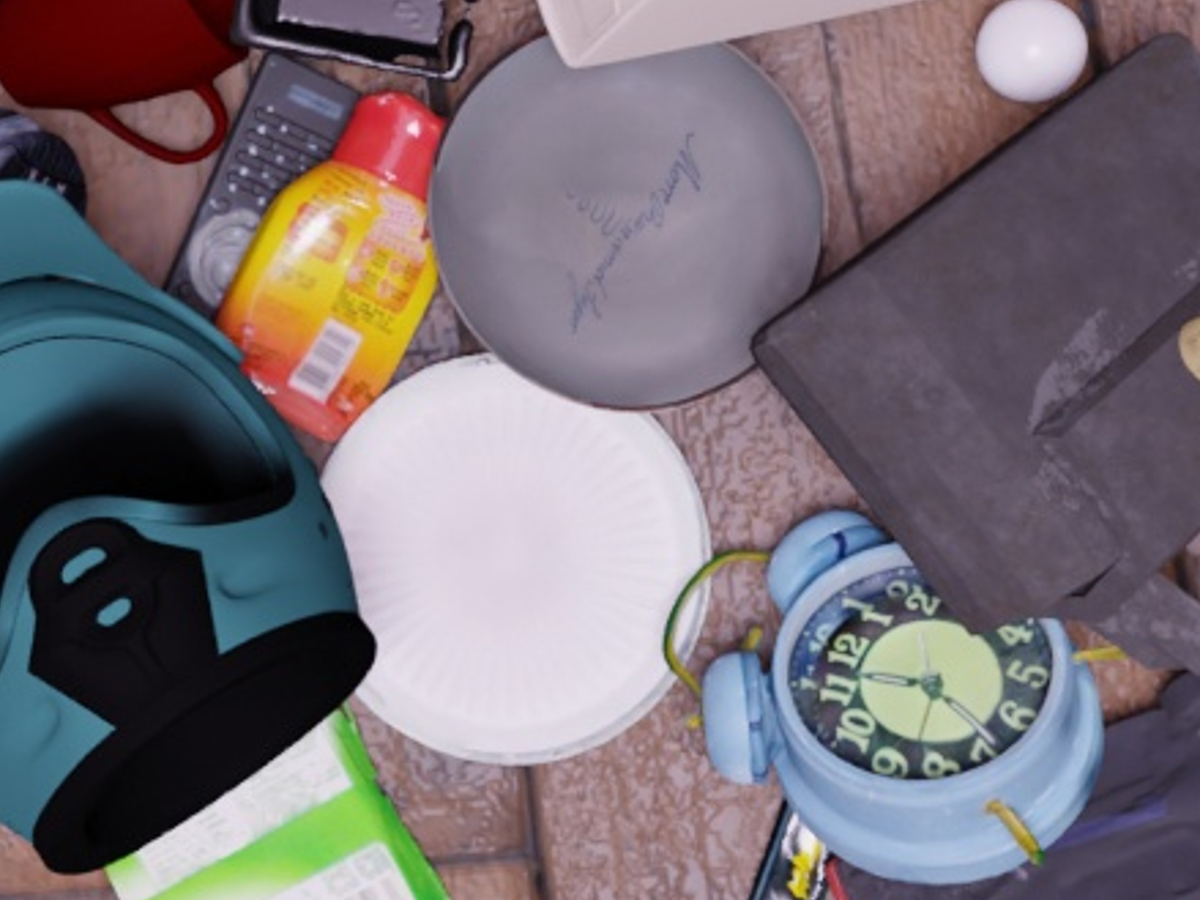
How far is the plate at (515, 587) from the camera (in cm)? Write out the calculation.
Edge pixels: (494, 357), (494, 765)
Actual size ≈ 15.8 cm
Size in the image = 765 - 357 = 408 px
Focal length ≈ 2510 px
Depth = focal length × actual size / size in the image = 2510 × 15.8 / 408 = 97.2 cm
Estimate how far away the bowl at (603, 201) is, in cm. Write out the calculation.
Edge pixels: (431, 224), (825, 224)
Actual size ≈ 15.0 cm
Size in the image = 825 - 431 = 394 px
Depth = focal length × actual size / size in the image = 2510 × 15.0 / 394 = 95.6 cm
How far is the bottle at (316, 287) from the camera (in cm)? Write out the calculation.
Edge pixels: (432, 111), (279, 413)
Actual size ≈ 13.2 cm
Size in the image = √((432 - 279)² + (413 - 111)²) = 339 px
Depth = focal length × actual size / size in the image = 2510 × 13.2 / 339 = 97.7 cm
